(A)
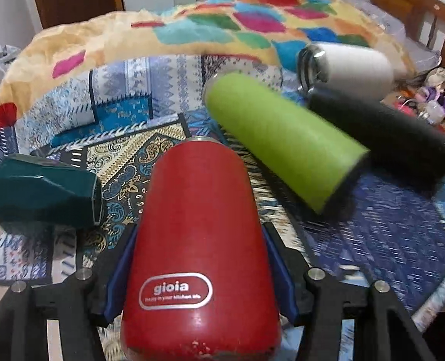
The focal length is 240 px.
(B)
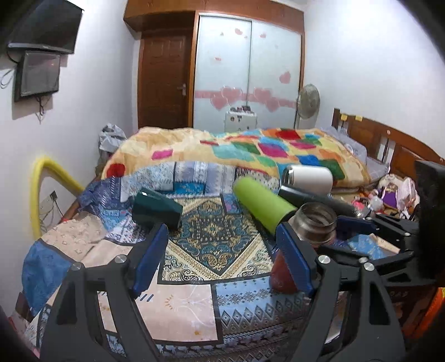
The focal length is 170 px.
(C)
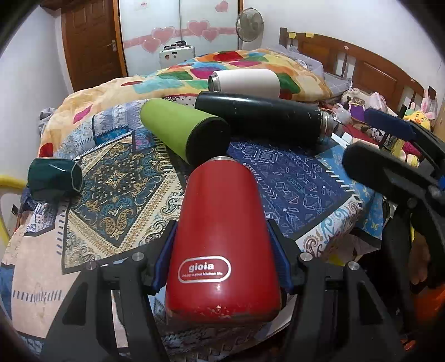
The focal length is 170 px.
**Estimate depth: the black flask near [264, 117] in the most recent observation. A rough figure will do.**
22 cm

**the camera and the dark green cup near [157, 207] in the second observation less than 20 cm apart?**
no

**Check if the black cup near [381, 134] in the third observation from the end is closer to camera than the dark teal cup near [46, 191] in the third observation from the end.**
no

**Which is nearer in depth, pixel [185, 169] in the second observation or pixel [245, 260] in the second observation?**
pixel [245, 260] in the second observation

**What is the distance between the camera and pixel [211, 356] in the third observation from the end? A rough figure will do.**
5 cm

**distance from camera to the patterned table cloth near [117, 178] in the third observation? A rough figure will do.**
21 cm

